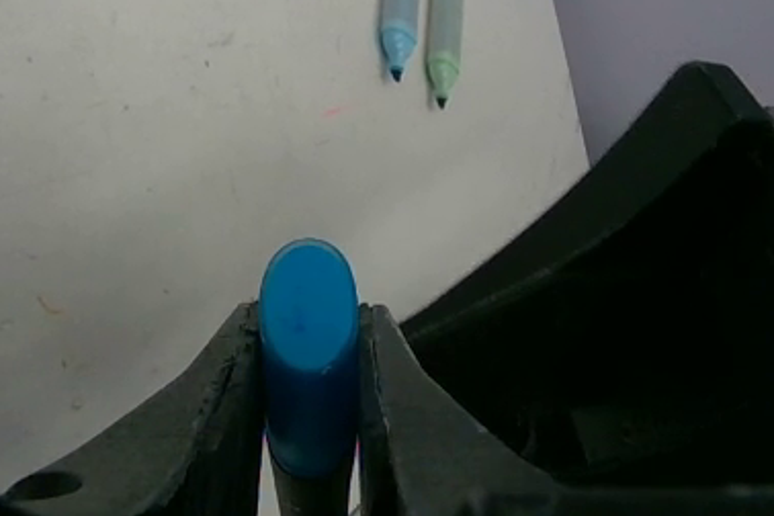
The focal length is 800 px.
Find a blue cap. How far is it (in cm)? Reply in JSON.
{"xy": [308, 287], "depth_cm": 12.6}
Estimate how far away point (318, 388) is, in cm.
12.0
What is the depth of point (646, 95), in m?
0.675
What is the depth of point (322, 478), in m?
0.135
